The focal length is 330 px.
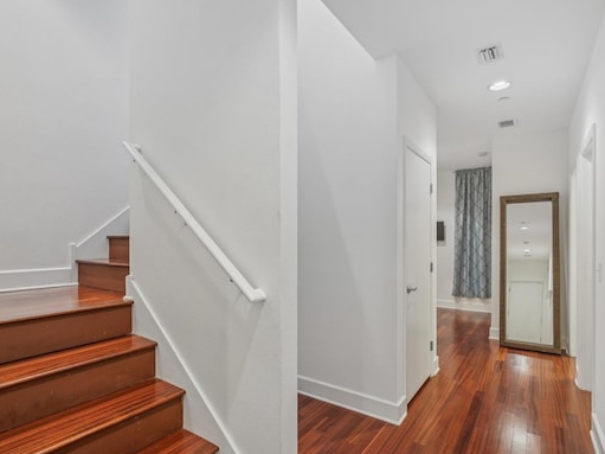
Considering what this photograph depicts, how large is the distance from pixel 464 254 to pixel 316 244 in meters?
4.51

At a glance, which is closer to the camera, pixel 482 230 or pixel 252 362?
pixel 252 362

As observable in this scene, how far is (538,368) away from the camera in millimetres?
3467

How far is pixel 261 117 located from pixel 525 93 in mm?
2975

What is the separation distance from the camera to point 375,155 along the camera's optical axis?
2.55m

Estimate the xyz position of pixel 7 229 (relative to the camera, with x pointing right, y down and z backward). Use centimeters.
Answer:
(-232, 2, -256)

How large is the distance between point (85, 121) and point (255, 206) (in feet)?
8.33

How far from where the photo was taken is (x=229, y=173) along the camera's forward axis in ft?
5.29

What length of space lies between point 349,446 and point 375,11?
108 inches

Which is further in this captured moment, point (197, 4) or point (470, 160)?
point (470, 160)

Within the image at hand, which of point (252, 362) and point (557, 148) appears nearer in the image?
point (252, 362)

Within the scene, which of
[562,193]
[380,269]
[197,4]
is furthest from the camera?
[562,193]

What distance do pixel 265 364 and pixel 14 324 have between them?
4.09 feet

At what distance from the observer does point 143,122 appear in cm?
209

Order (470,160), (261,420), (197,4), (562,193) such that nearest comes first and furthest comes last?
(261,420) → (197,4) → (562,193) → (470,160)

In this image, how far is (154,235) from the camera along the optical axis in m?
1.96

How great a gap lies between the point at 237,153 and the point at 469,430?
238cm

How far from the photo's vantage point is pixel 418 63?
2.69m

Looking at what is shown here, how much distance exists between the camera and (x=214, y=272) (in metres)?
1.62

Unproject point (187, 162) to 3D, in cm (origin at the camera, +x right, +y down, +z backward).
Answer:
(-63, -35, -181)

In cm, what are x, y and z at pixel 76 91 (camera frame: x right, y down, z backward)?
(-204, -121, -298)

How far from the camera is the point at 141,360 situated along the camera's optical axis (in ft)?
5.90

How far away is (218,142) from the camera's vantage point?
1.66 meters
